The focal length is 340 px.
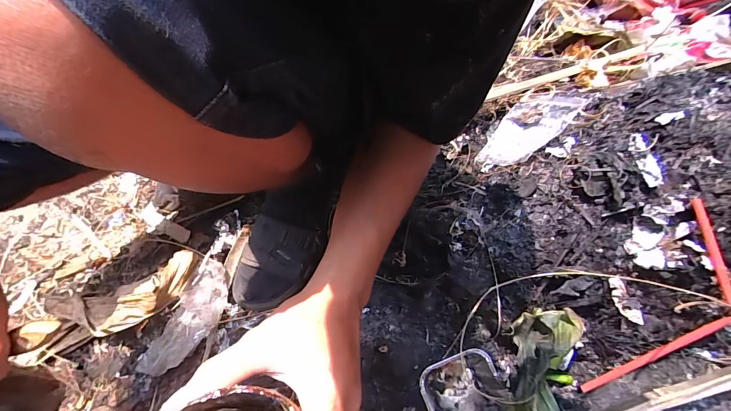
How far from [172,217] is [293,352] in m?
0.542

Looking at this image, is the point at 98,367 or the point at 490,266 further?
the point at 98,367

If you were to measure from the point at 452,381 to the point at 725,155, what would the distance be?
31.9 centimetres

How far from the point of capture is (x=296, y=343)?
0.238m

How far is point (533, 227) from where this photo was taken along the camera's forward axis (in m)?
0.377

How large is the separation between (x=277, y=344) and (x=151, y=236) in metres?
0.519

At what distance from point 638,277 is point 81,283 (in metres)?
0.804

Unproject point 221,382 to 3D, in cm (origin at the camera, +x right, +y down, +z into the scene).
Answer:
(-9.2, 11.3, 22.0)

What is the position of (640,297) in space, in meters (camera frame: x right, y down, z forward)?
(0.257, 0.086, 0.322)

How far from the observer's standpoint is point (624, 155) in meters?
0.326

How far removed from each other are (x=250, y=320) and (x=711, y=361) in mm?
510

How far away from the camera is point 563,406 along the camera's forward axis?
0.335m

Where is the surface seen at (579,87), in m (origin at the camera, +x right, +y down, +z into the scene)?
(0.290, -0.160, 0.465)

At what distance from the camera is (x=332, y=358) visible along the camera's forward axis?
0.764ft

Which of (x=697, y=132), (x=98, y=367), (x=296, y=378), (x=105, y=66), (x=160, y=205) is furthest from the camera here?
(x=160, y=205)

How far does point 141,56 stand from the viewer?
0.466 feet

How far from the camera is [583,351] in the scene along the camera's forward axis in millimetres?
355

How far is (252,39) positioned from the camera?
183 mm

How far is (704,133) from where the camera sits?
0.994 feet

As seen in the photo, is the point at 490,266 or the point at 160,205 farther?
the point at 160,205

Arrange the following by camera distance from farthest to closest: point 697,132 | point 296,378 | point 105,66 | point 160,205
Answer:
point 160,205 > point 697,132 > point 296,378 > point 105,66

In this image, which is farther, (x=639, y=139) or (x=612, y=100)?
(x=612, y=100)

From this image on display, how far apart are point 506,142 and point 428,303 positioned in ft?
0.775
